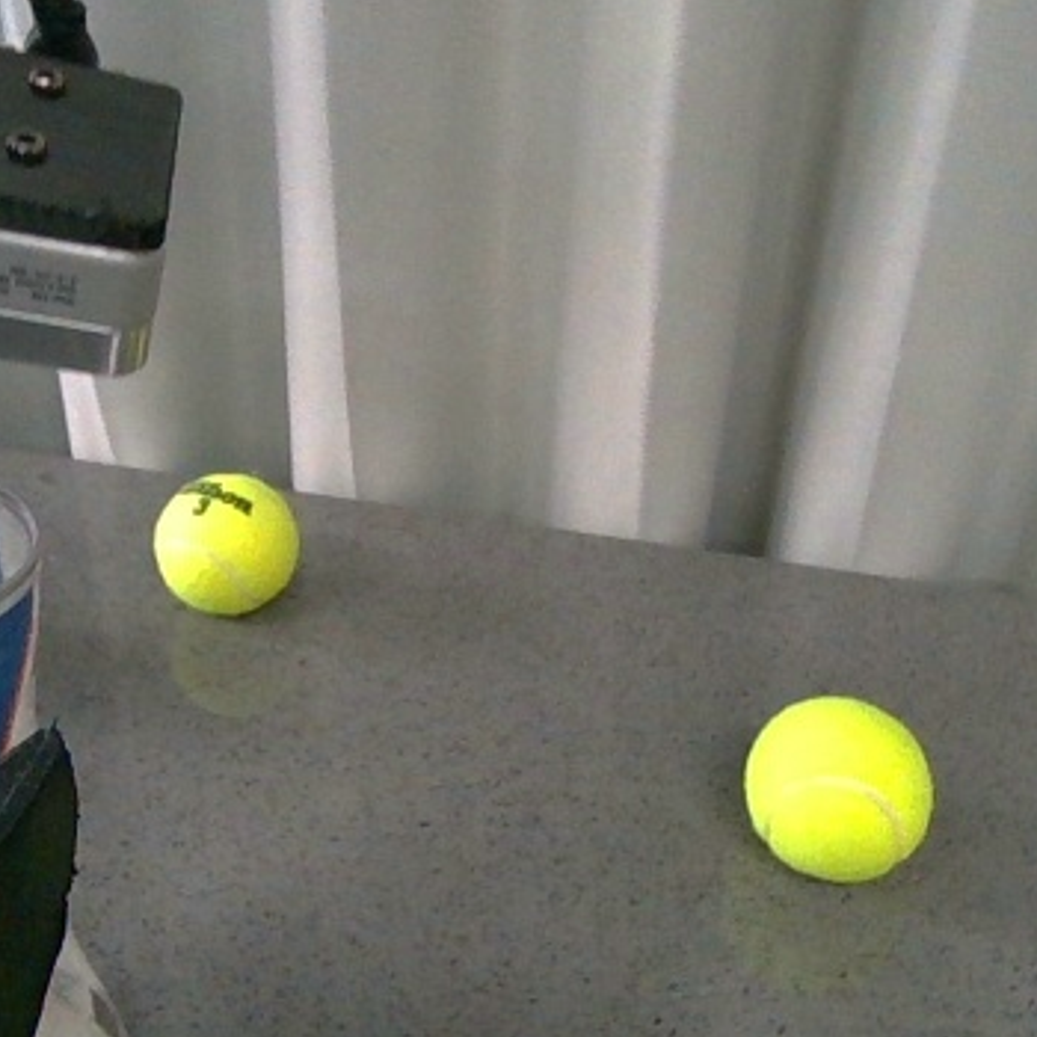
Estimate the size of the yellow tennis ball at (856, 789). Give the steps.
True size: about 6.6 cm
Endpoints: (745, 789), (931, 789)
Size in pixels = 931 - 745 = 186 px
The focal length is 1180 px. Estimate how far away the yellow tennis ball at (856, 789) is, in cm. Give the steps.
Distance = focal length * true size / size in pixels = 1180 * 6.6 / 186 = 41.9 cm
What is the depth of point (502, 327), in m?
0.65
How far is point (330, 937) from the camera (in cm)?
42.4
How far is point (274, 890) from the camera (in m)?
0.44
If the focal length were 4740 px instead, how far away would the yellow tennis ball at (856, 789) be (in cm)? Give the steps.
Distance = focal length * true size / size in pixels = 4740 * 6.6 / 186 = 168.2 cm
